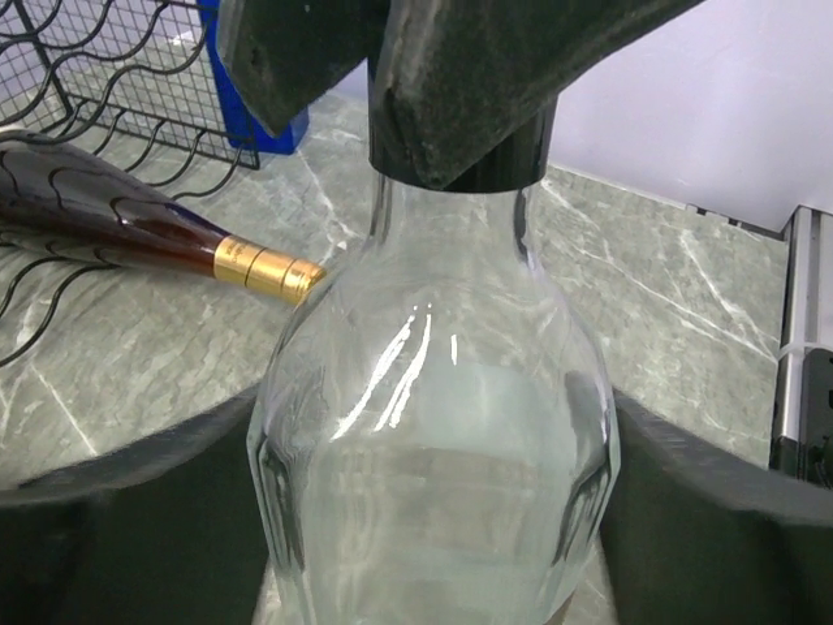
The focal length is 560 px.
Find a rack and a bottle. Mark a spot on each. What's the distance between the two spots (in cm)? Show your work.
Rack: pixel (33, 78), depth ~ 52.9 cm
Bottle: pixel (44, 198), depth ~ 34.3 cm
Offset across the image ~ 21.5 cm
Depth offset = 52.9 - 34.3 = 18.6 cm
Total distance = sqrt(offset across the image**2 + depth offset**2) = sqrt(21.5**2 + 18.6**2) = 28.4 cm
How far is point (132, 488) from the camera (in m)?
0.072
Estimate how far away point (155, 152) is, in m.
0.484
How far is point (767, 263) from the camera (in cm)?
45.7
